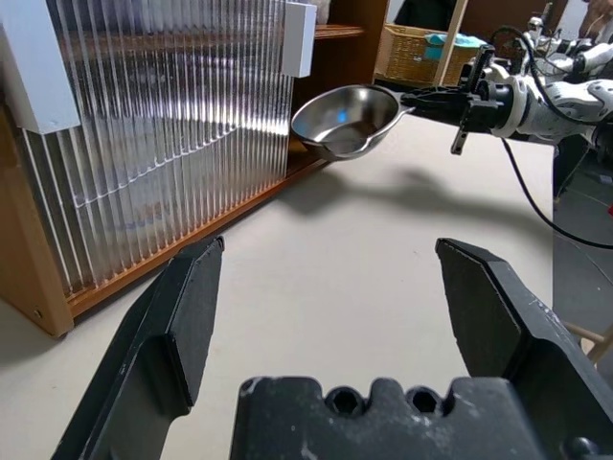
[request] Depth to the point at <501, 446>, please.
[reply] About 53 mm
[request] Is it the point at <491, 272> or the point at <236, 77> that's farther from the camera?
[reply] The point at <236, 77>
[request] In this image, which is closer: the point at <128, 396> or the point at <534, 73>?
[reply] The point at <128, 396>
